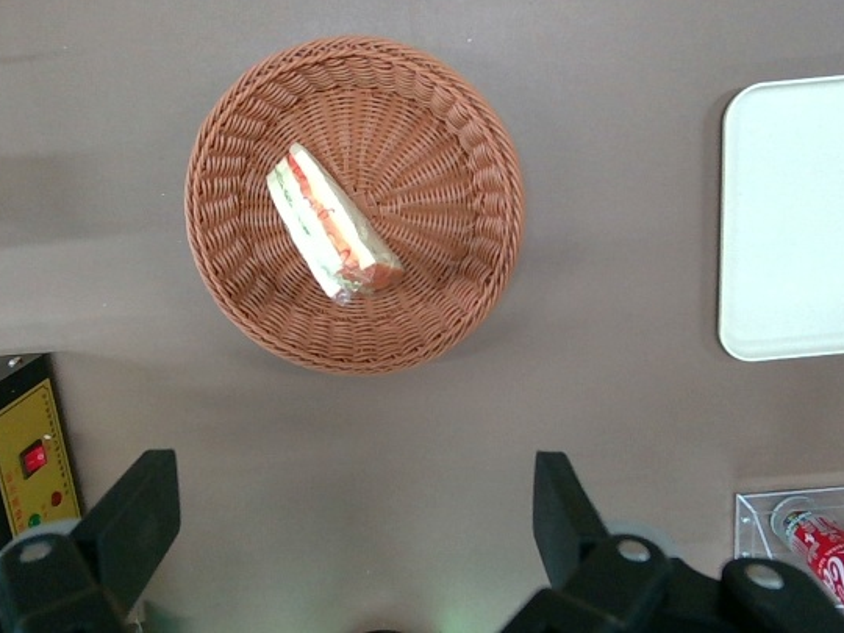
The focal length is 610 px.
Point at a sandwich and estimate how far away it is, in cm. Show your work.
Location: (333, 222)
Endpoints: (297, 248), (352, 204)
Size in pixels = sqrt((352 - 297)^2 + (248 - 204)^2) = 70 px
Actual size ≈ 5.7 cm
Distance = focal length * actual size / size in pixels = 610 * 5.7 / 70 = 49.7 cm
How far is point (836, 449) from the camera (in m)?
0.623
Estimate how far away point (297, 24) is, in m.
0.539
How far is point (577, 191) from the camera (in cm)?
56.9
